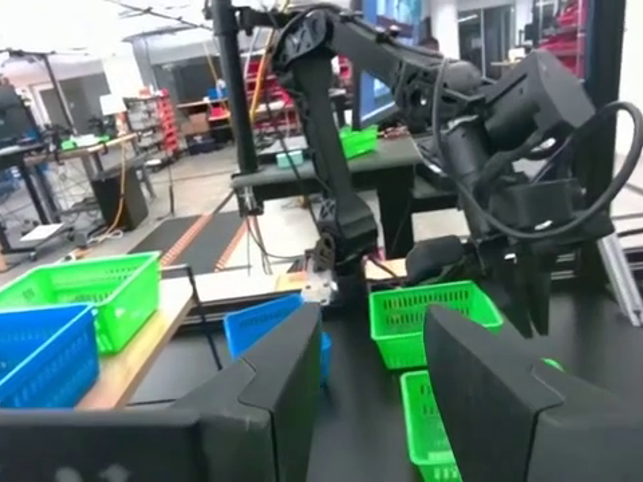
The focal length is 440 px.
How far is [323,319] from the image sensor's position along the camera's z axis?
697mm

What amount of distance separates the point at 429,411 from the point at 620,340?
280 mm

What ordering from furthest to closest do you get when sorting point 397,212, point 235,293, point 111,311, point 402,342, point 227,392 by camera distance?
point 397,212
point 235,293
point 402,342
point 111,311
point 227,392

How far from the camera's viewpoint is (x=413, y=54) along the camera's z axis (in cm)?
48.1

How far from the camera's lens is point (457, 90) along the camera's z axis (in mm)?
417

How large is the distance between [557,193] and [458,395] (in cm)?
31.9

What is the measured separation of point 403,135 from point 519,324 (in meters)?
0.99

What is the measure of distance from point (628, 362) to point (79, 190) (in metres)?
4.32

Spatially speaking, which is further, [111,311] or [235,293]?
[235,293]

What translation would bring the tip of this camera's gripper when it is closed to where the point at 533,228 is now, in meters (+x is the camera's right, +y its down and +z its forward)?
(0.162, -0.031, 0.243)

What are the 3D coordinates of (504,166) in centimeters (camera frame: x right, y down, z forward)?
(16.2, -6.6, 37.9)

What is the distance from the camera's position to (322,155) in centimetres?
61.2

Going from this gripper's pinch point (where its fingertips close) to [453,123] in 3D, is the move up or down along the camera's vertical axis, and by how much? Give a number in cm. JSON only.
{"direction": "up", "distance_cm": 13.3}

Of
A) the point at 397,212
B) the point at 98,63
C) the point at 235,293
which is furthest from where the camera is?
the point at 98,63

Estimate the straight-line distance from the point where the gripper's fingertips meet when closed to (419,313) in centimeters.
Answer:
53.9

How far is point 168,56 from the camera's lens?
174.37 inches

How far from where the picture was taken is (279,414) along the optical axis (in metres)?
0.06

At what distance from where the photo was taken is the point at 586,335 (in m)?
0.55

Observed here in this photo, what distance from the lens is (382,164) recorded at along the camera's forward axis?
1056 mm

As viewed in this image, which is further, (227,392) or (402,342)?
(402,342)

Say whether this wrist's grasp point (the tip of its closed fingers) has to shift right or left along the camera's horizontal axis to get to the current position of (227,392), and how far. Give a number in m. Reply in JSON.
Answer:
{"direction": "left", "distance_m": 0.027}

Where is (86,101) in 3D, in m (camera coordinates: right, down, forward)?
(-2.240, -1.335, 4.192)

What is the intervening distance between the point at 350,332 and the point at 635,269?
461mm

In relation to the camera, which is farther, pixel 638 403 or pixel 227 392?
pixel 638 403

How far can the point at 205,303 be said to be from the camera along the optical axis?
2.522 feet

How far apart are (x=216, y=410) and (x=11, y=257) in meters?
4.00

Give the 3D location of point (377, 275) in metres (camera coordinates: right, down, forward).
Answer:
(0.107, 0.066, 0.829)
